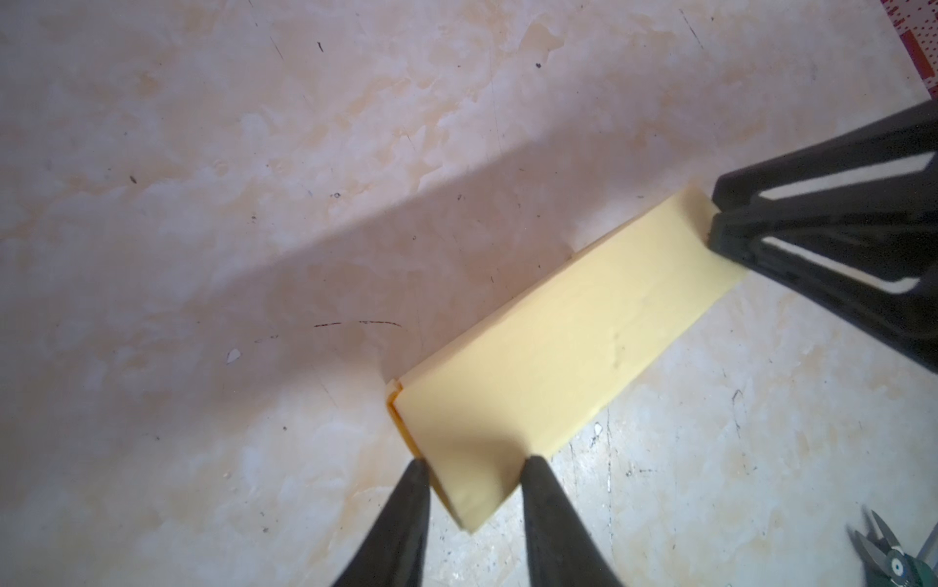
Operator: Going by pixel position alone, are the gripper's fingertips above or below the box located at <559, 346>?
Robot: below
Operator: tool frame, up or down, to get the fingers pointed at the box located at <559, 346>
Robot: up
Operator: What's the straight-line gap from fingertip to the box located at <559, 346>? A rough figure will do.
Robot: 46 mm
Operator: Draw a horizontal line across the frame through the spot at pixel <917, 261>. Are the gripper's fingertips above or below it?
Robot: below
